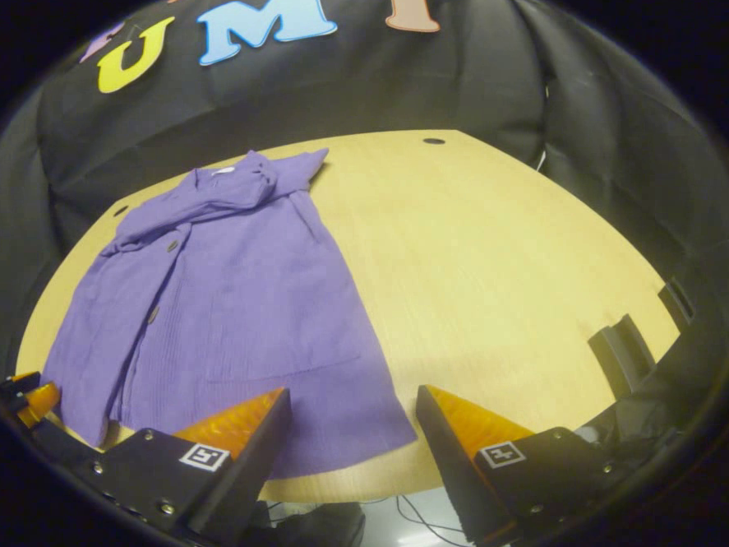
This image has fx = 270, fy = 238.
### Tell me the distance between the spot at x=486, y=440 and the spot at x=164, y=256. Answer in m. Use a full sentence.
In the real scene, the spot at x=486, y=440 and the spot at x=164, y=256 are separated by 0.353 m, point to point.

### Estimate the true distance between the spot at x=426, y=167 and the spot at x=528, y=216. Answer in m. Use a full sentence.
The estimated distance from the spot at x=528, y=216 to the spot at x=426, y=167 is 0.201 m.

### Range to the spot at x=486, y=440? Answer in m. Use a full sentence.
From the lens, the spot at x=486, y=440 is about 0.077 m away.

